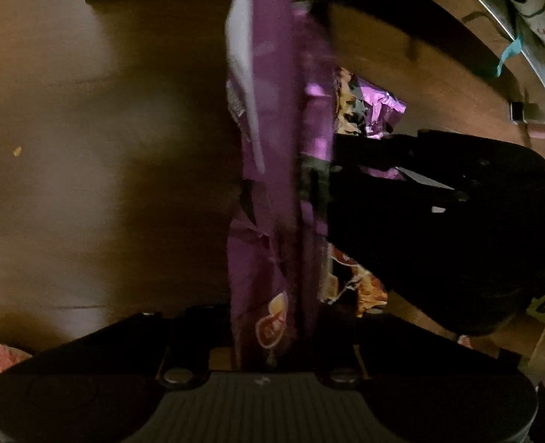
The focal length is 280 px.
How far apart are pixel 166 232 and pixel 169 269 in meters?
0.022

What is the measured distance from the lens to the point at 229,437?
0.132 feet

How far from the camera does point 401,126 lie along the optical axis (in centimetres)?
20.5

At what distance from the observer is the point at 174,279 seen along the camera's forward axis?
0.160 m

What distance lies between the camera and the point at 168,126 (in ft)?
0.463

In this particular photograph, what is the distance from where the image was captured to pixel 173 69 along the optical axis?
135 mm

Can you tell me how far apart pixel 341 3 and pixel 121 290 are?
250mm

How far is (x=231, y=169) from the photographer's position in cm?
15.9

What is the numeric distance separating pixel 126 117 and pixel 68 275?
95 millimetres

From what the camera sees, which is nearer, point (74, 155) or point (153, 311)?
point (74, 155)

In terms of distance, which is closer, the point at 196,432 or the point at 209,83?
the point at 196,432

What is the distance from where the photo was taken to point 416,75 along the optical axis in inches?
7.76

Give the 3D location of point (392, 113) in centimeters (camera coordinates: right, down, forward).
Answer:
(9.0, -8.1, 18.9)

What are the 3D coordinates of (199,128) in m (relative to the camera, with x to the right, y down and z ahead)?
(-0.040, -0.052, 0.148)

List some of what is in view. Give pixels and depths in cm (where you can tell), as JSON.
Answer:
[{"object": "brown floor", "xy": [76, 162], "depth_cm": 12.3}, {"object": "small crumb", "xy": [17, 151]}]

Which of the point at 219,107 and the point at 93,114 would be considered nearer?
the point at 93,114

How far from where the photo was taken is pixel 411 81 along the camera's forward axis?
0.197m

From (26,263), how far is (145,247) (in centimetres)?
7.8
